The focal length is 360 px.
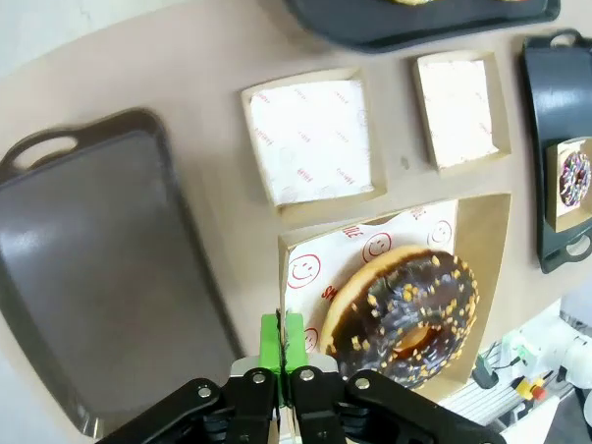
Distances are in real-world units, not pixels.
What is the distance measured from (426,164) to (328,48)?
187mm

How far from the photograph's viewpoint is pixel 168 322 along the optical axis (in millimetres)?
391

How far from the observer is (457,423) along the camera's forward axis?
7.4cm

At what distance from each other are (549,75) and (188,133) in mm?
558

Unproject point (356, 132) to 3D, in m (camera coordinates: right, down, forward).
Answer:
(0.068, -0.100, 0.384)

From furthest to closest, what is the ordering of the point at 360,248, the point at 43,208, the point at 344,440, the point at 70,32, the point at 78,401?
1. the point at 70,32
2. the point at 78,401
3. the point at 43,208
4. the point at 360,248
5. the point at 344,440

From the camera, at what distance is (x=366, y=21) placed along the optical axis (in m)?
0.354

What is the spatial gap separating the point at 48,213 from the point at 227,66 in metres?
0.255

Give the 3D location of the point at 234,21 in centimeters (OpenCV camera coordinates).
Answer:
(-6.5, -21.4, 33.5)

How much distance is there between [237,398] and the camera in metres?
0.091

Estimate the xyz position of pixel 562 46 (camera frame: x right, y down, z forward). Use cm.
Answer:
(46.2, -30.4, 43.8)

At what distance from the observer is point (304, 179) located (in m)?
0.390

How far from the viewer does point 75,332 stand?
1.197ft

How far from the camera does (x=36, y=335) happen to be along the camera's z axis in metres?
0.352

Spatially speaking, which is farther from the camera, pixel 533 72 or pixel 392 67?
pixel 533 72

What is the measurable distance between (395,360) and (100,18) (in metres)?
1.323

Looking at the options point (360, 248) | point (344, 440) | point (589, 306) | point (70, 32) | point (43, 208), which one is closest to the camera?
point (344, 440)

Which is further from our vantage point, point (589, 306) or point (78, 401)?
point (589, 306)

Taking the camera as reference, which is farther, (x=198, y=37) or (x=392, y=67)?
(x=392, y=67)

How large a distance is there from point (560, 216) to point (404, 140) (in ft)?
1.071

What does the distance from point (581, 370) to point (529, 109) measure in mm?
593

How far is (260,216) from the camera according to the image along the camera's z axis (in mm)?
392

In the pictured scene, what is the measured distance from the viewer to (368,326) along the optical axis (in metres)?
0.150
